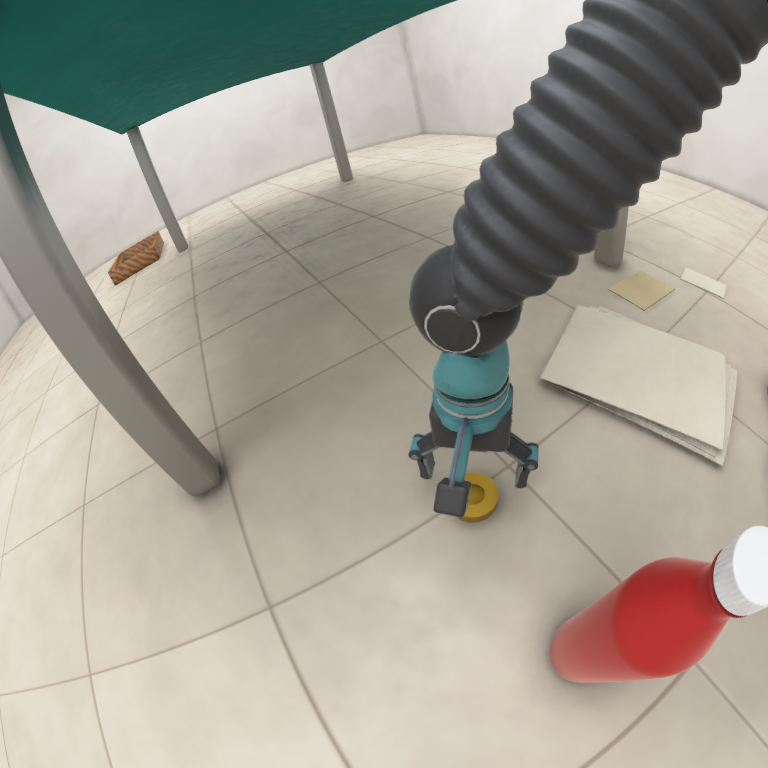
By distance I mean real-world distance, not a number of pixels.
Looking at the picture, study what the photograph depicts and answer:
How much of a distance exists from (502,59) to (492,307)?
2791mm

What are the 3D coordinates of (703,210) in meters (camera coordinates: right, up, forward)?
(1.234, 0.670, 0.924)

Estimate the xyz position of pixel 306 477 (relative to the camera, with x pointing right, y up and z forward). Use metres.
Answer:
(-0.108, -0.130, 0.492)

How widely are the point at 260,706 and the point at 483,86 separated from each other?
127.90 inches

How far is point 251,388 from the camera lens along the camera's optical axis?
2.162ft

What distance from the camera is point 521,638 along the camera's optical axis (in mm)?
290

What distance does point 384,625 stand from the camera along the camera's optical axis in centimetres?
33.1

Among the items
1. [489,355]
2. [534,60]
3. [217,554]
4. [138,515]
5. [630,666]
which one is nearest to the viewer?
[630,666]

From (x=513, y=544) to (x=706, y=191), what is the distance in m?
1.898

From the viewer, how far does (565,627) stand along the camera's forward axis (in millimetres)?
247

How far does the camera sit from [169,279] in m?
1.305

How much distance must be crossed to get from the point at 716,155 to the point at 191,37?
2.148 metres

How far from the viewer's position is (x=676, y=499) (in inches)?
13.36

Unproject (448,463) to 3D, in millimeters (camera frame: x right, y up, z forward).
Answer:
(84, -103, 464)

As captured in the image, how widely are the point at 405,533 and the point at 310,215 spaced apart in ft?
4.563

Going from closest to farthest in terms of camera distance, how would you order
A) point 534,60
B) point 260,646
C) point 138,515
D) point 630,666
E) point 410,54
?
point 630,666
point 260,646
point 138,515
point 534,60
point 410,54

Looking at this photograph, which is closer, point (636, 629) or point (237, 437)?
point (636, 629)

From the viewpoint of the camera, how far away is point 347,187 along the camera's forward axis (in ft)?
5.523

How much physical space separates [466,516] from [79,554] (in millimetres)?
651

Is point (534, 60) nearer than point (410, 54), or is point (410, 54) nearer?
point (534, 60)

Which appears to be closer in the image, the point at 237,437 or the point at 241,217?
the point at 237,437

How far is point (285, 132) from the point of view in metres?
2.449

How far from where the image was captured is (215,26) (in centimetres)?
46.6
